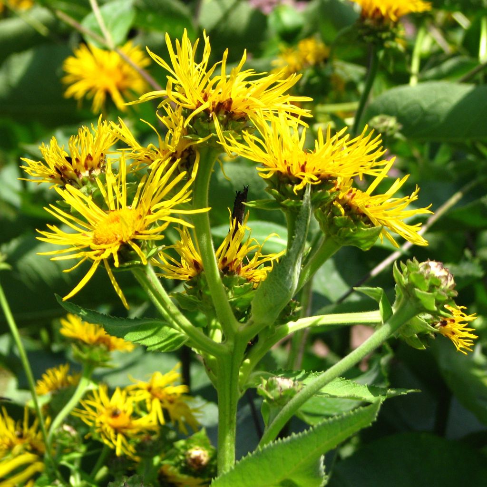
sensor-to-green stem seen at (208,243) distance (metres) = 0.411
camera range to point (424,280) (metres) = 0.392
the green leaf seen at (283,272) distance from viewpoint (metres) = 0.388
Euclidean distance the flower center seen at (117,226) to the large green leaf seen at (132,328) (metres) = 0.046
more remote of point (347,238) and point (163,397) = point (163,397)
distance camera to the large green leaf seen at (132,328) (metres) = 0.414
distance from camera to the flower center seen at (117,226) (metres) = 0.397
point (223,368) depth (metres) = 0.416
